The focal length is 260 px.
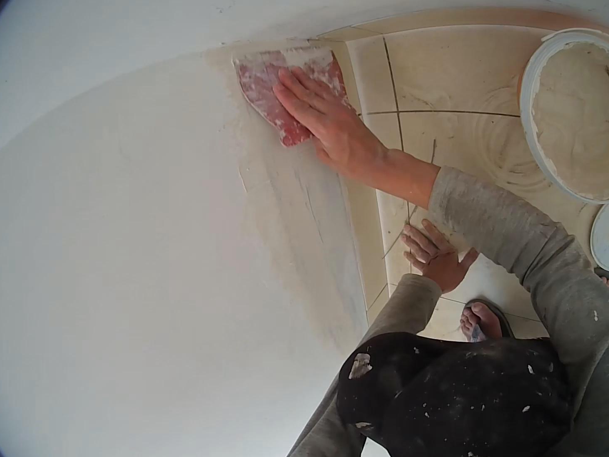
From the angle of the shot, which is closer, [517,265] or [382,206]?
[517,265]

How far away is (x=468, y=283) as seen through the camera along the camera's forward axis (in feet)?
1.461

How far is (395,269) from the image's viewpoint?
56.0 cm

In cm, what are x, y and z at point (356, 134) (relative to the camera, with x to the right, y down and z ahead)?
(5.8, -10.8, 27.7)

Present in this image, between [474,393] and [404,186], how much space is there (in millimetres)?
228

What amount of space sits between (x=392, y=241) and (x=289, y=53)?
413 millimetres

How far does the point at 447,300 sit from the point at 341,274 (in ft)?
0.891

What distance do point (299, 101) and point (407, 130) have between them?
0.206m

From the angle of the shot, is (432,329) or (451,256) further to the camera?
(432,329)

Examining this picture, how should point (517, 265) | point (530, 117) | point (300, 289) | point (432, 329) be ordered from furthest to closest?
point (432, 329) > point (300, 289) > point (517, 265) > point (530, 117)

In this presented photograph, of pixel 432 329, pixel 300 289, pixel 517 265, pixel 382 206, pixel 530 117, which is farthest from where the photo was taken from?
pixel 432 329

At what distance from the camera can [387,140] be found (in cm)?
41.3

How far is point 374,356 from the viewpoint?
227 millimetres

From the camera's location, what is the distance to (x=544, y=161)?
0.143 meters

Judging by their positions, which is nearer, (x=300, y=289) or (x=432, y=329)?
(x=300, y=289)

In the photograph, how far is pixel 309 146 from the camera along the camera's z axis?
34.3cm

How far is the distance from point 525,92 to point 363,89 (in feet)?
0.974

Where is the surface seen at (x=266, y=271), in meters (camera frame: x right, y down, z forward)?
(-0.050, 0.055, 0.330)

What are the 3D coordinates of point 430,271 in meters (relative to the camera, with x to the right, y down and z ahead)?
(0.235, 0.081, 0.437)

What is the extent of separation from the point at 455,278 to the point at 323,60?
421mm

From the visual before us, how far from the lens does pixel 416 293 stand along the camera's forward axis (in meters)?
0.366

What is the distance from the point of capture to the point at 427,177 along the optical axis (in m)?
0.264

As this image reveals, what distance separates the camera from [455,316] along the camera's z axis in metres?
0.499
